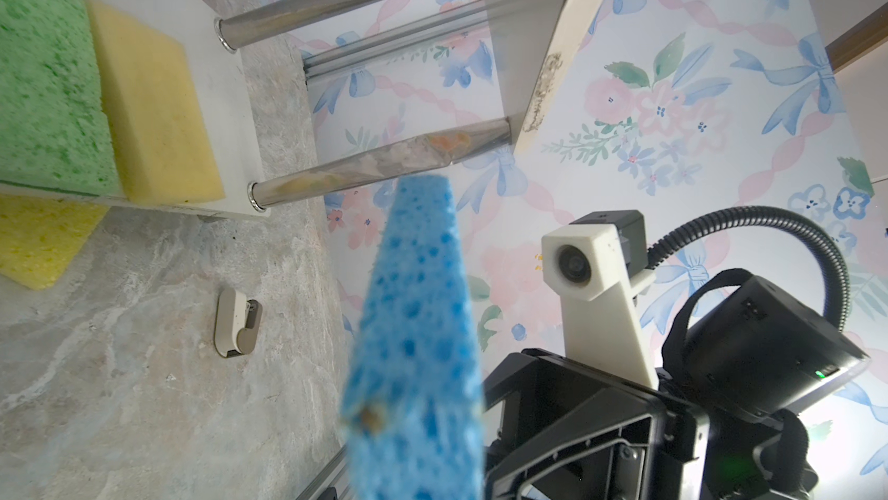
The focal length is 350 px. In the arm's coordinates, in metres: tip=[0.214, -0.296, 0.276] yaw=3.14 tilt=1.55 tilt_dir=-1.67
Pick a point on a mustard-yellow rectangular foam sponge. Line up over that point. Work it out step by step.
Mustard-yellow rectangular foam sponge: at (167, 165)
Where the gripper would land: left of the image
Gap right in the image ≈ -0.064 m, after correcting for the viewing angle (in raw pixels, the point is right of the landing spot)
Gap up in the image ≈ 0.188 m
Image right, in the arm's axes = (cos(yaw), sin(yaw)) = (cos(3.14), sin(3.14)) = (-1.000, 0.002)
Image up, in the arm's axes = (-sin(yaw), cos(yaw)) = (-0.002, -1.000)
Move = gap right · image right + gap up · image up = -0.064 · (-1.000, 0.002) + 0.188 · (-0.002, -1.000) = (0.064, -0.188) m
Target = tip + move = (0.214, -0.296) + (0.064, -0.188) = (0.278, -0.484) m
Length of the move = √(0.064² + (-0.188)²) = 0.199 m
Lined up before the move (within 0.02 m)? 0.199 ≥ 0.02, so no
